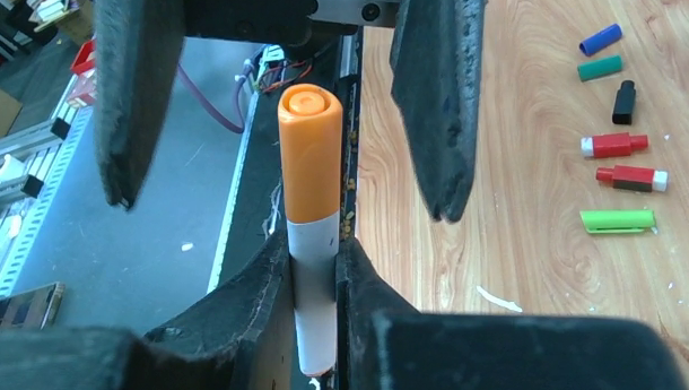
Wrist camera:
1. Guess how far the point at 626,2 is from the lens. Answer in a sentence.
It's roughly 40.4 cm from the lens.
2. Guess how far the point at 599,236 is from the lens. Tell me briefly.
Maybe 32.0 cm.
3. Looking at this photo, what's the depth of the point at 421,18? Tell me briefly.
Maybe 11.0 cm.
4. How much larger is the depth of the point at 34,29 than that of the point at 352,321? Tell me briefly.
Around 334.4 cm, I think.
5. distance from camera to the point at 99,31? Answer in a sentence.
The point at 99,31 sits about 8.2 cm away.
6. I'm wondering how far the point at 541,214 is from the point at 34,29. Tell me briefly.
Straight line: 408.2 cm.
